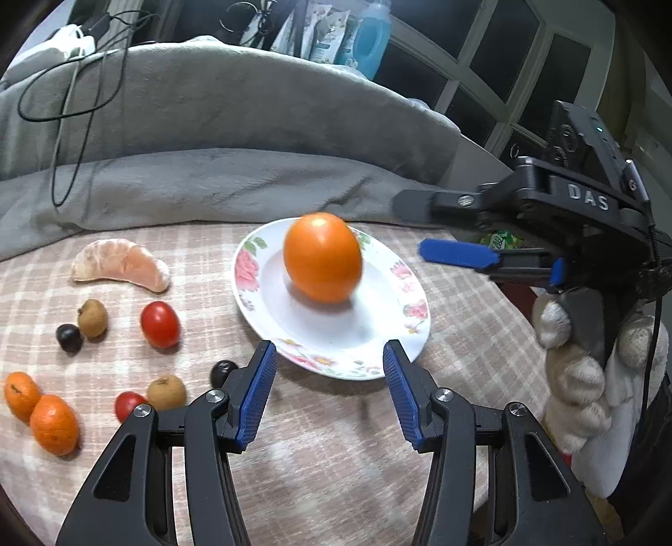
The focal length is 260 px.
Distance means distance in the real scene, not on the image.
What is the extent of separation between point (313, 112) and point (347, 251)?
0.674 feet

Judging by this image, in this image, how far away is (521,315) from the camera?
0.34 meters

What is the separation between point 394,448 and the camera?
156mm

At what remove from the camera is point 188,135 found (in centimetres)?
23.0

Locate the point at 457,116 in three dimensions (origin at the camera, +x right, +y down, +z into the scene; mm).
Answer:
(783, -1005, 1225)

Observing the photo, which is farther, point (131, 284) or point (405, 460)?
point (131, 284)

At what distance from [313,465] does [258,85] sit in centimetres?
35.6

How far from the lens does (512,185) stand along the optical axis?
3.01 inches

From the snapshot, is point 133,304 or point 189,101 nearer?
point 133,304

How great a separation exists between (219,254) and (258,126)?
162 mm

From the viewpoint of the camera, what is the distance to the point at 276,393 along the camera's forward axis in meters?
0.17

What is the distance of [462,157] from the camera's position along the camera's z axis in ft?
1.43

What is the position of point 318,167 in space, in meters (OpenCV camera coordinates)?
(-0.016, -0.144, 0.313)

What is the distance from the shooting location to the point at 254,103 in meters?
0.24

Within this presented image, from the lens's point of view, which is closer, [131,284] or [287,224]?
[131,284]

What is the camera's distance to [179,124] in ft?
0.70

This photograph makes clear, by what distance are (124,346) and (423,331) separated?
24.3cm
